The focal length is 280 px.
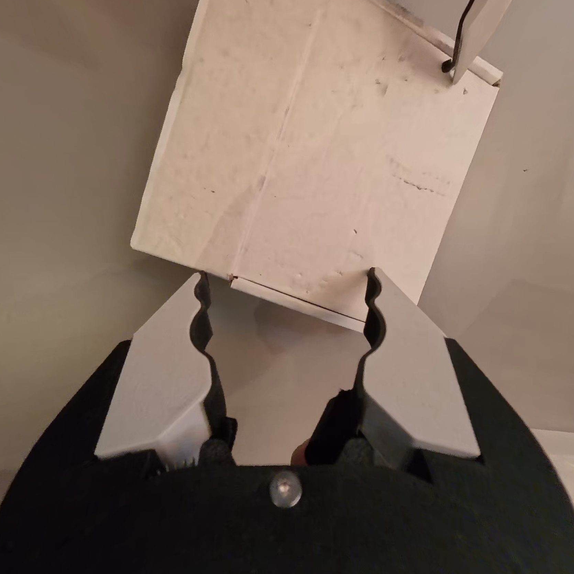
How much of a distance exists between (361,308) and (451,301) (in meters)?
0.119

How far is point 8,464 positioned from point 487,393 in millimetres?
254

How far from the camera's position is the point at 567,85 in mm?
228

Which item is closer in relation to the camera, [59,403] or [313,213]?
[313,213]

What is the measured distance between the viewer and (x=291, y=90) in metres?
0.133

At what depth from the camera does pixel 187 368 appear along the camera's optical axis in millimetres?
77

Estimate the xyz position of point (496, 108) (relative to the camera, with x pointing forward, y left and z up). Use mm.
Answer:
(216, -160, 136)

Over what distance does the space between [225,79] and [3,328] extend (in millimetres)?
182

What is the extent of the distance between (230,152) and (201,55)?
1.64 inches

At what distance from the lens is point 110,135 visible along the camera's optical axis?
164 millimetres

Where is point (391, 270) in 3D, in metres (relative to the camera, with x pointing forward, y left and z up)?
(0.152, -0.058, 0.008)

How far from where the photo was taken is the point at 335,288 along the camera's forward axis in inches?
5.78

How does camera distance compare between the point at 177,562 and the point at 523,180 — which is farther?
the point at 523,180

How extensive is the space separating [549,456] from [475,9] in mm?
360

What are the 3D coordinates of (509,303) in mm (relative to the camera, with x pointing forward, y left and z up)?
(236, -191, -15)

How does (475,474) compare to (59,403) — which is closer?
(475,474)

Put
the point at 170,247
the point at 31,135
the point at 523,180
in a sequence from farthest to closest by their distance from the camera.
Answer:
1. the point at 523,180
2. the point at 31,135
3. the point at 170,247

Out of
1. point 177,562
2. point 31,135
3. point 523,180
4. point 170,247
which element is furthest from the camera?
point 523,180

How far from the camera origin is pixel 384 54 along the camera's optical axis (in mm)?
140

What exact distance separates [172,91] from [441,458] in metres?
0.213

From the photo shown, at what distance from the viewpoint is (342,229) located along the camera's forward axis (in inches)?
5.68

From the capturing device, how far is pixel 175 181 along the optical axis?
0.426ft

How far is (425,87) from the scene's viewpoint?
0.146 metres
